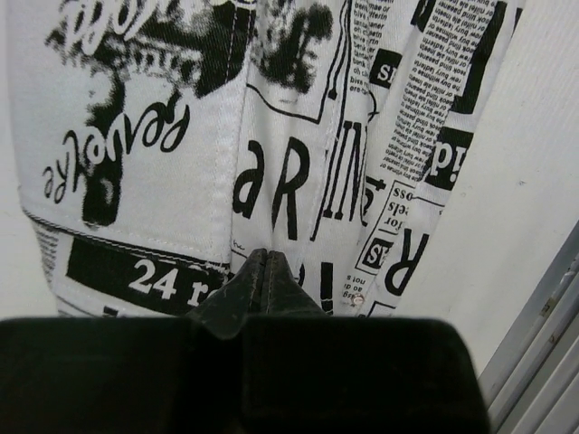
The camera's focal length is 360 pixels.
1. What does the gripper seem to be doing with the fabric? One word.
Grasping
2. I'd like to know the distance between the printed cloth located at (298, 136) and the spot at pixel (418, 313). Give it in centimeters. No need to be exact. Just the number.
14
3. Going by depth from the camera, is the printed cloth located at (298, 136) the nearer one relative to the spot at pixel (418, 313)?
yes
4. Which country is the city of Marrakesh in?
Morocco
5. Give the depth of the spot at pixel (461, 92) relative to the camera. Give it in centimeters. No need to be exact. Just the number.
18
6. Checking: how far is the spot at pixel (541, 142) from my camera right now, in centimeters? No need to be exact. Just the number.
20
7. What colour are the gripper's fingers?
The gripper's fingers are black.
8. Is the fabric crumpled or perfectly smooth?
The fabric is creased and gathered into folds.
